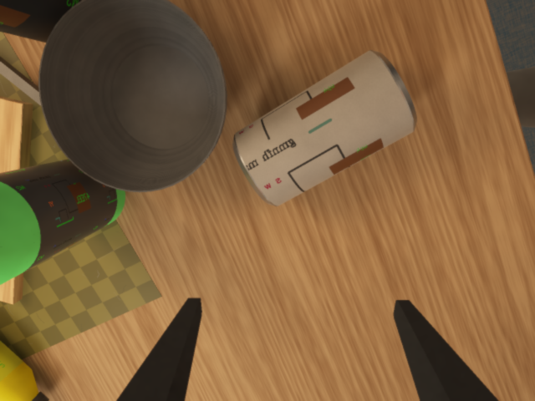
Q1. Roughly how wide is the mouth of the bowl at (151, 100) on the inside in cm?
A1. 13.7

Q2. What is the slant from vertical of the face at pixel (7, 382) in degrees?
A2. 30

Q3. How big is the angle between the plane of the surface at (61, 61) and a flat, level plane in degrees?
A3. 73

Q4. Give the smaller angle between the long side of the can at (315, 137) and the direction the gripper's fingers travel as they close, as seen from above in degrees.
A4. 31

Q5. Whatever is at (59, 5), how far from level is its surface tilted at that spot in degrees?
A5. 90

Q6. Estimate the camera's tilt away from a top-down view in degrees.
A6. 15

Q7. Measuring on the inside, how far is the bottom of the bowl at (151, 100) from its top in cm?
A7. 5.5

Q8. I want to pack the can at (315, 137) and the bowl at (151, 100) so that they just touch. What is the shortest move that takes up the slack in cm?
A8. 1.0

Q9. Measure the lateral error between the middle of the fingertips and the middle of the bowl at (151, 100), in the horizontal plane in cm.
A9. 15.5

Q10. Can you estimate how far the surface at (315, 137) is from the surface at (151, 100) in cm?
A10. 15.4

